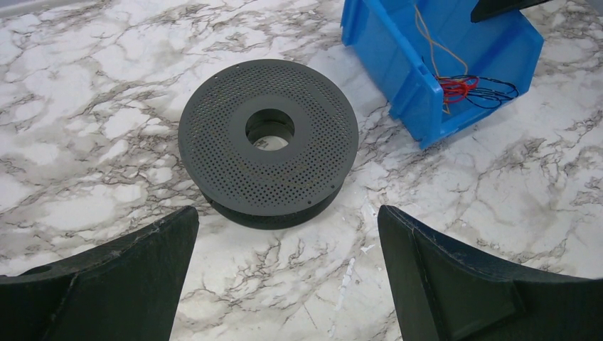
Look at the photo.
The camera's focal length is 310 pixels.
Q1. I'd like the distance from the camera to the blue bin.
A1. Approximately 15.3 inches

Q2. Give me the width of the black perforated spool, please.
A2. Approximately 7.6 inches

Q3. Work out how far the black perforated spool is from the camera's viewpoint.
A3. Approximately 14.1 inches

